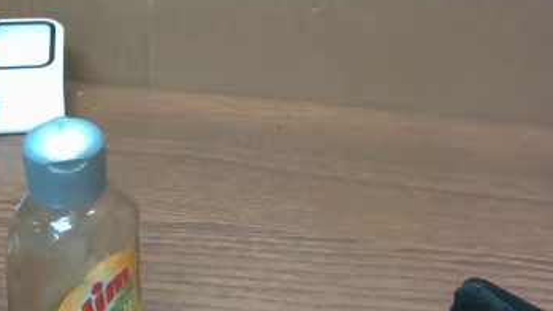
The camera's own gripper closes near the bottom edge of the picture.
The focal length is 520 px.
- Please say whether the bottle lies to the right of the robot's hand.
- no
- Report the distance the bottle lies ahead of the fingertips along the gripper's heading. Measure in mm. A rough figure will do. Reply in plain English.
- Approximately 86 mm.
